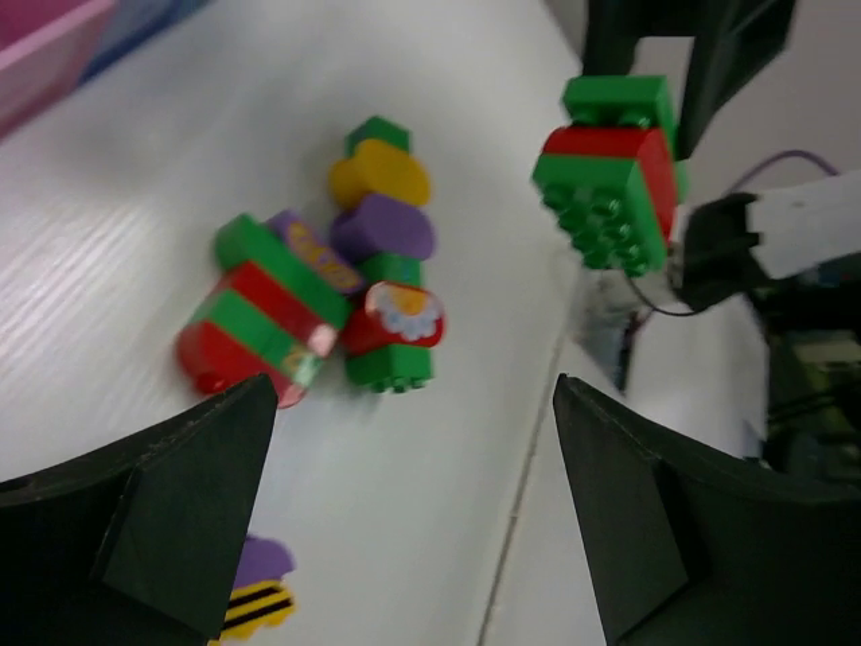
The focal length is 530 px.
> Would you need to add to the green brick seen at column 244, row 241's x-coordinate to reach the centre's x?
Yes
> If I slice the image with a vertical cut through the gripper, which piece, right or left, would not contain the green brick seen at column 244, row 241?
Right
